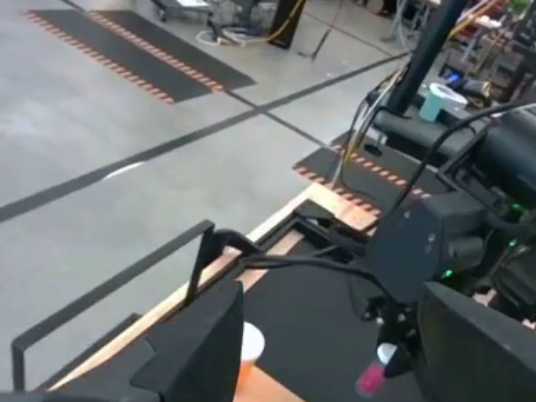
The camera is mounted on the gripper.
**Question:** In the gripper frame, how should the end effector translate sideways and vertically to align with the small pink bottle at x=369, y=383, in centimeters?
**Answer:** 7.1 to the right / 27.0 down

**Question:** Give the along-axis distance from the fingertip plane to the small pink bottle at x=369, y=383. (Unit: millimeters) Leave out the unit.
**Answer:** 294

